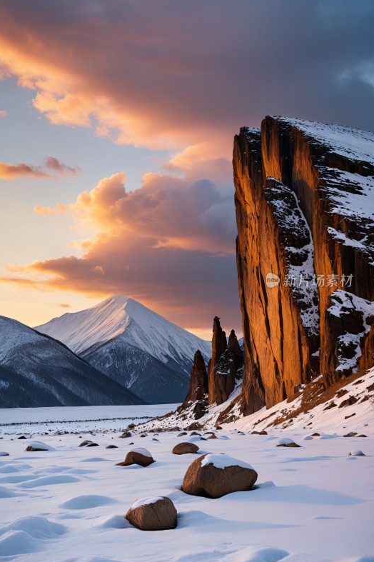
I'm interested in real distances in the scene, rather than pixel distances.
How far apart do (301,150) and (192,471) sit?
54.0 meters

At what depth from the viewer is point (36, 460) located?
48.2 ft

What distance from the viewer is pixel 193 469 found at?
869 centimetres

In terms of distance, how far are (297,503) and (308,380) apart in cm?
4040

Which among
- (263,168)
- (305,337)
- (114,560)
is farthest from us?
(263,168)

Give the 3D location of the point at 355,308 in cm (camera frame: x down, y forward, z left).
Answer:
(199, 4026, -1239)

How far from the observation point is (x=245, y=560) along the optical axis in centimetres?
491

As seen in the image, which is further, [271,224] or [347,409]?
[271,224]

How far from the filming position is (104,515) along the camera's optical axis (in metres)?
6.98

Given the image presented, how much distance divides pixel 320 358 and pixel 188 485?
3505 centimetres

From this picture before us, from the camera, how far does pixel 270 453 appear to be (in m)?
14.1

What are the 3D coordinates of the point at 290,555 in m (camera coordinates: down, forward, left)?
(2.53, 5.05, -0.95)

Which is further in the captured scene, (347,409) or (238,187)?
(238,187)

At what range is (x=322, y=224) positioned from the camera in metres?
47.4

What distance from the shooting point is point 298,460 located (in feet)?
40.6

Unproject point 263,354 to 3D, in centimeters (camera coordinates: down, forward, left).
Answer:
(801, 5978, -828)

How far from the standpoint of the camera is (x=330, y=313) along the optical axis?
1561 inches

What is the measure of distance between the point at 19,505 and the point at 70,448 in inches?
475

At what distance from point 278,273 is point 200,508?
47.0m

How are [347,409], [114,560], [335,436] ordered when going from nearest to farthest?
[114,560] < [335,436] < [347,409]

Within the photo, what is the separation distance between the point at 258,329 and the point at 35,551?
56620mm

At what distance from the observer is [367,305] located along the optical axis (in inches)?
1603

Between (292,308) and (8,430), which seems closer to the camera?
(292,308)
